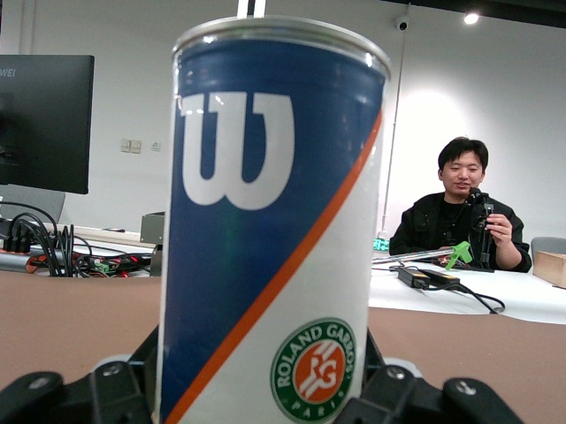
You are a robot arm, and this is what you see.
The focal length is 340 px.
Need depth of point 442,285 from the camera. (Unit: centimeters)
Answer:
80.6 cm.
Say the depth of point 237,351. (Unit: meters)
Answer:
0.092 m.
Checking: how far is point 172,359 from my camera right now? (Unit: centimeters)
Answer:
10.1 cm.
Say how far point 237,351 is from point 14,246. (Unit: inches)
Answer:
27.5 in.
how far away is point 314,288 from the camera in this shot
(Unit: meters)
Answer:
0.094 m.
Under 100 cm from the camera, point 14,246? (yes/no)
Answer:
Yes.
